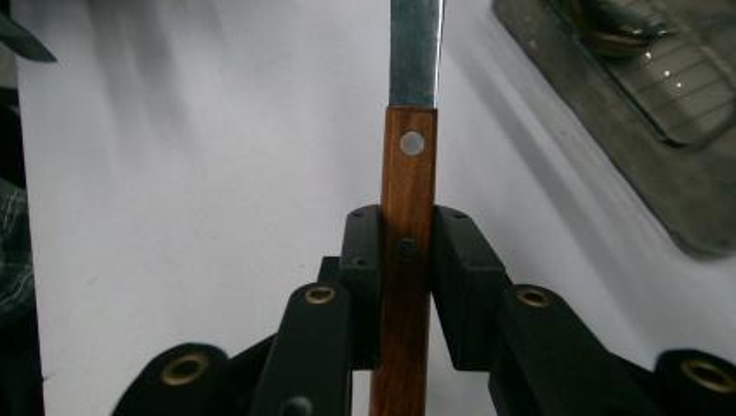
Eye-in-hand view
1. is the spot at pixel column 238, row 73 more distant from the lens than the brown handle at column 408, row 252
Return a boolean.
true
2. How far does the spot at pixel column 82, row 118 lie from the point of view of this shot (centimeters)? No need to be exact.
22
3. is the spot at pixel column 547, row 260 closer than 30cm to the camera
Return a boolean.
true
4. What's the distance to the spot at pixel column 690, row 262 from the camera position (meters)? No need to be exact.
0.14
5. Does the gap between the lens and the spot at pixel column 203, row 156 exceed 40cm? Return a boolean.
false
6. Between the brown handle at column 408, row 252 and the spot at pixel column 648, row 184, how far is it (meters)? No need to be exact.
0.11
